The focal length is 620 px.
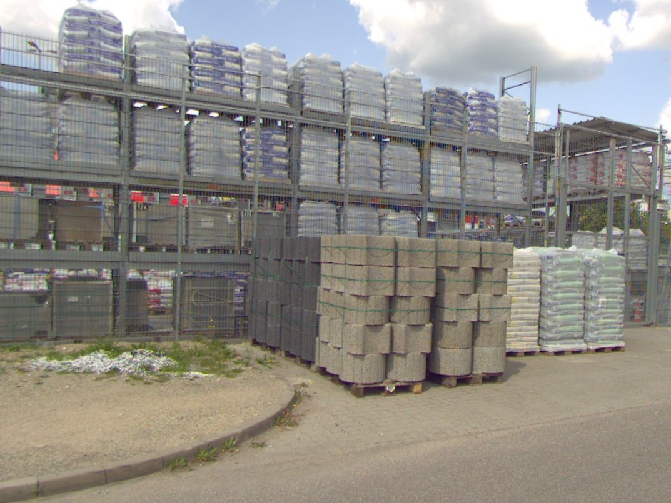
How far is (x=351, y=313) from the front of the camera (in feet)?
21.0

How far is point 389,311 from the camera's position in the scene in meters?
6.62

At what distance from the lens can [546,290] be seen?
9.50m

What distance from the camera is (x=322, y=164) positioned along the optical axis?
11.2m

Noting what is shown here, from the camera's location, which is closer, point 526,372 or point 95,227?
point 526,372

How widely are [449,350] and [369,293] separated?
1310mm

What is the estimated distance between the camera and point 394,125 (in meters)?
11.9

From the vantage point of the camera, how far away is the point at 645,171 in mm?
16079

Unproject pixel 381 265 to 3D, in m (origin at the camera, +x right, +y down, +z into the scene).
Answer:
(0.49, 0.15, 6.47)

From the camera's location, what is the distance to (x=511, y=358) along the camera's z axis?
28.6 feet

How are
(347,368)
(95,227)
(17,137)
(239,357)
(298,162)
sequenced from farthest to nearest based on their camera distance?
1. (298,162)
2. (95,227)
3. (17,137)
4. (239,357)
5. (347,368)

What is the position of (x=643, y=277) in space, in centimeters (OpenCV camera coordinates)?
(729, 60, 1415)

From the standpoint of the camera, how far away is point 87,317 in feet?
31.0

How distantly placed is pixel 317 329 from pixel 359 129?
579 centimetres

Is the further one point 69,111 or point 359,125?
point 359,125

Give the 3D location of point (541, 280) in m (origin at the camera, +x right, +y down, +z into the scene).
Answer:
(3.25, 0.44, 9.50)

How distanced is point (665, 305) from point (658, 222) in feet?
6.98

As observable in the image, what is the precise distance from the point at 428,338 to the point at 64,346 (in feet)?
15.3

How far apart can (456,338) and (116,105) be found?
611cm

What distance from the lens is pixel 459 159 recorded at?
11629 mm

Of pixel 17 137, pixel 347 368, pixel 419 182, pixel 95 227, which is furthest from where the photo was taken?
pixel 419 182

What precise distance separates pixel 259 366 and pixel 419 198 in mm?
6018

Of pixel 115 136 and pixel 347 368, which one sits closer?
pixel 347 368
